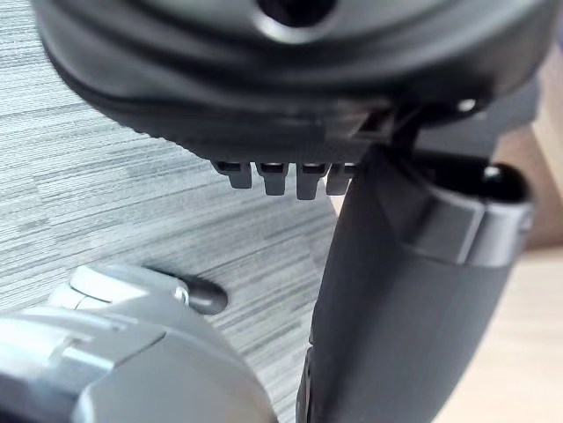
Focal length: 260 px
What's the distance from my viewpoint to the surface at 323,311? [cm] 6.9 centimetres
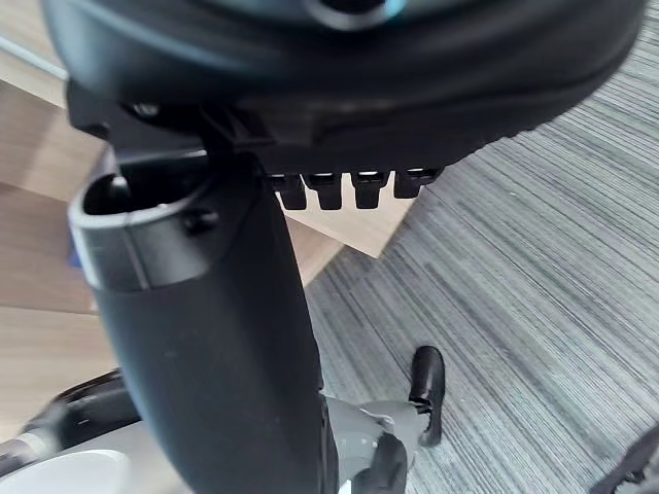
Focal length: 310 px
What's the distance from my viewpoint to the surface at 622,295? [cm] 49.4 centimetres
